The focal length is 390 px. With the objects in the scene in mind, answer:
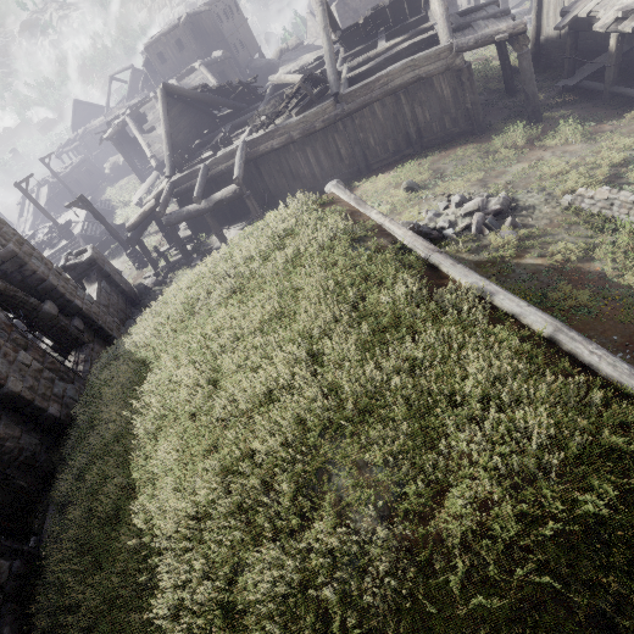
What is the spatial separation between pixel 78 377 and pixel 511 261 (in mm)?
11783

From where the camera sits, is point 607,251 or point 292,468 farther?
point 607,251

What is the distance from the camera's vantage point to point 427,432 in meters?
3.58

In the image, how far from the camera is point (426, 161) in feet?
54.4

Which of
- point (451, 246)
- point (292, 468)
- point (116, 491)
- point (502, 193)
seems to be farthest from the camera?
point (502, 193)

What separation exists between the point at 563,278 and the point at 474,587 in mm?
7848

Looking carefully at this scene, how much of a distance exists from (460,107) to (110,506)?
59.1 feet

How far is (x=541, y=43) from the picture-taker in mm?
21478

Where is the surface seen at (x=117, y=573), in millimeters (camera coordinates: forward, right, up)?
(4045, -2183, -2813)

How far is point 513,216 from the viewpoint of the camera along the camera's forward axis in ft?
36.7

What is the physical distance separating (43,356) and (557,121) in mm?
19465

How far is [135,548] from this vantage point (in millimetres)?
3886

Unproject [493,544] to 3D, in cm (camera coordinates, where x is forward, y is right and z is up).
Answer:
(285, 132, -172)

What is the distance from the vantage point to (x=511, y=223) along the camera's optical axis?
35.1 ft

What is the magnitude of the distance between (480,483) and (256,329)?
3211 mm

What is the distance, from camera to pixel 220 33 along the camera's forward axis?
130ft

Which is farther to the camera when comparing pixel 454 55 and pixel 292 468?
pixel 454 55

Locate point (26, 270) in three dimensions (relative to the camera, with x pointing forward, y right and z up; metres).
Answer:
(11.59, -8.68, 1.37)

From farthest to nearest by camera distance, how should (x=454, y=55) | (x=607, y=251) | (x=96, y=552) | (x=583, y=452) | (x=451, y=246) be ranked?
(x=454, y=55), (x=451, y=246), (x=607, y=251), (x=96, y=552), (x=583, y=452)

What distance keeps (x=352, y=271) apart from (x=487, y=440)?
3.00 meters

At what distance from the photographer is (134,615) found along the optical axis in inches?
139

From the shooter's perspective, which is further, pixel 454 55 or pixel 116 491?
pixel 454 55

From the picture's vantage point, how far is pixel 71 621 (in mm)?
3959
